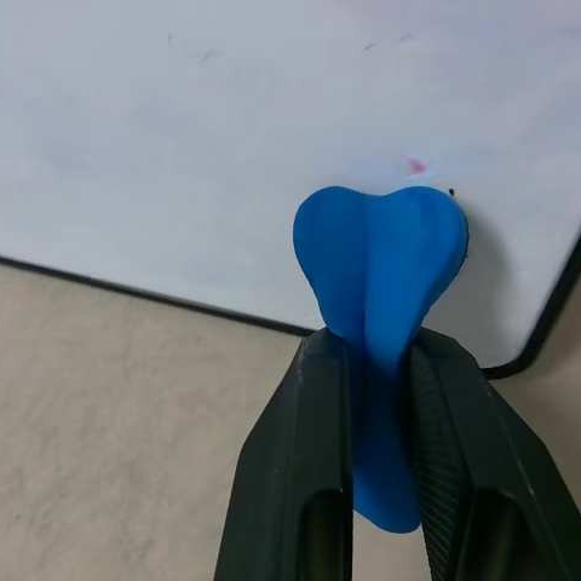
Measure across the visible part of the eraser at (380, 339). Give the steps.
Real size: about 6.7 cm
Opposite edges: (380, 195), (380, 527)
Size in the image = 527 - 195 = 332 px
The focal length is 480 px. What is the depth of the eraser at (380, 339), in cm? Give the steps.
Depth = focal length * real size / size in the image = 480 * 6.7 / 332 = 9.7 cm
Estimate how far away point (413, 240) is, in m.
0.091
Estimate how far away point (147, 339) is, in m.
0.149
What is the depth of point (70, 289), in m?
0.159
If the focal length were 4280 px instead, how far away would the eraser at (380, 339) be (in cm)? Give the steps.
Depth = focal length * real size / size in the image = 4280 * 6.7 / 332 = 86.4 cm
